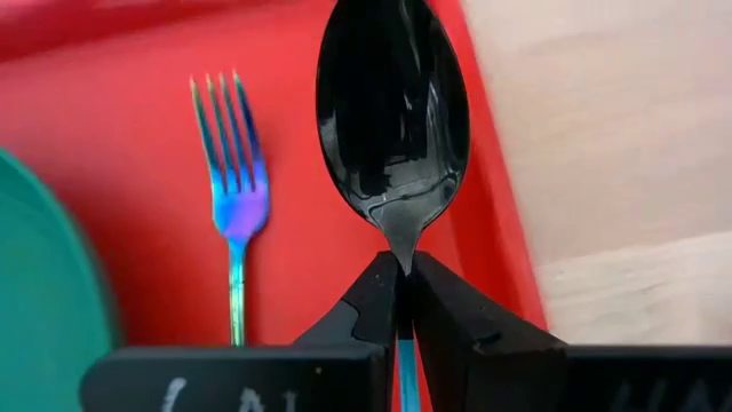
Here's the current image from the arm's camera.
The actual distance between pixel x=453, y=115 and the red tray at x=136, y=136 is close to 15.6 centimeters.
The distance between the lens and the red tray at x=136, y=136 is 17.9 centimeters.
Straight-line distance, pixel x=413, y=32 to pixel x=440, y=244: 8.2 centimeters.
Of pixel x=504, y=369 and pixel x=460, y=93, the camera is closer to pixel x=504, y=369.
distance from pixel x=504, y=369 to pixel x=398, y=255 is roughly 5.8 centimeters
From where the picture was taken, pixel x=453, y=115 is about 10.5 centimeters away.
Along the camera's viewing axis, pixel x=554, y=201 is 15.1 centimeters out.
